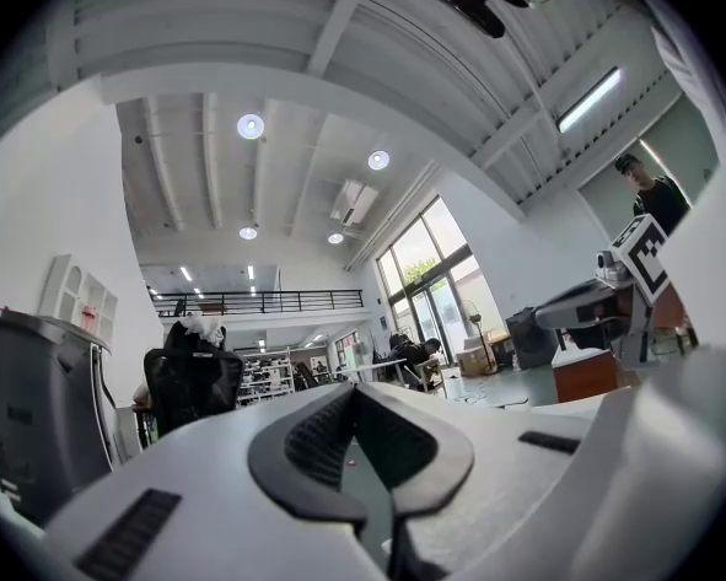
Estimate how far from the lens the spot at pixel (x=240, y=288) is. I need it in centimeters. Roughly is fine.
690

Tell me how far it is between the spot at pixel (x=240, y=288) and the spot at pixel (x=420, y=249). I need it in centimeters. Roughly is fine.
720

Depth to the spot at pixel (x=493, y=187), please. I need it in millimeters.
1996

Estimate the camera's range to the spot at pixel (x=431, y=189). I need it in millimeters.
4848

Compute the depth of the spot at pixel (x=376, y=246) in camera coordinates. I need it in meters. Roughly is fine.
6.91

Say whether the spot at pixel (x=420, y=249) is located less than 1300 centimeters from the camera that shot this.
Yes

